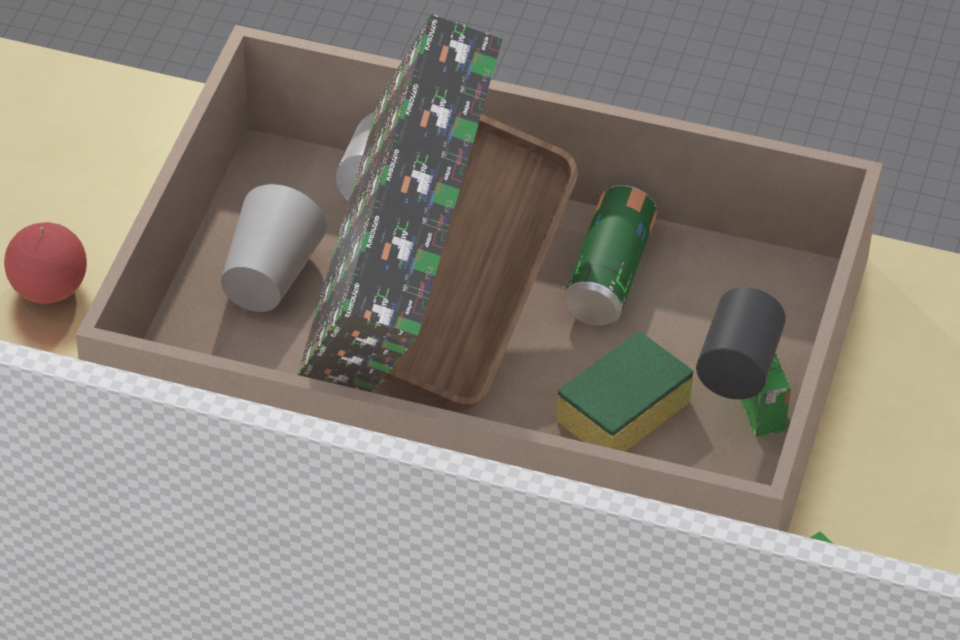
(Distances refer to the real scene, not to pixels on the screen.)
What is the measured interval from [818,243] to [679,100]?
130.0 centimetres

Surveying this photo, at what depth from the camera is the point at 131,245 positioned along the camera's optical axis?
2.747 m

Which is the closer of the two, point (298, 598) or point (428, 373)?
point (298, 598)

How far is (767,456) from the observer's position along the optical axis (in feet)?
9.035

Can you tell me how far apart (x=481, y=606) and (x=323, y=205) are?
728 millimetres

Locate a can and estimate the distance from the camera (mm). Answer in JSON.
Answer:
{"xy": [610, 255], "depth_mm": 2839}

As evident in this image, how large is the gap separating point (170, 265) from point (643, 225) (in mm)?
422

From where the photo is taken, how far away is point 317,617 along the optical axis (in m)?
2.375

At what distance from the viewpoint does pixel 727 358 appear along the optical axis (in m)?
2.685

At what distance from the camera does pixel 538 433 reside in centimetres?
261.2

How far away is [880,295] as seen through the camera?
2.888 meters

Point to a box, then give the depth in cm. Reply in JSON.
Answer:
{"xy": [401, 206], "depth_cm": 255.8}

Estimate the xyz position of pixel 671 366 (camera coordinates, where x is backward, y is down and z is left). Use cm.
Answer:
(-276.7, 4.0, -16.4)

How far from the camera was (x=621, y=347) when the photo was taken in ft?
9.124

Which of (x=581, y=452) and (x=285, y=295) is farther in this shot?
(x=285, y=295)

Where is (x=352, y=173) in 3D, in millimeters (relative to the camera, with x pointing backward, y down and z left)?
(-2885, -131, 114)

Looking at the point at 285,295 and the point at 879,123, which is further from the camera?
the point at 879,123

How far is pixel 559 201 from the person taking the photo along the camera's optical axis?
2824 millimetres

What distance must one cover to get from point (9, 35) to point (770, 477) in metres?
1.815
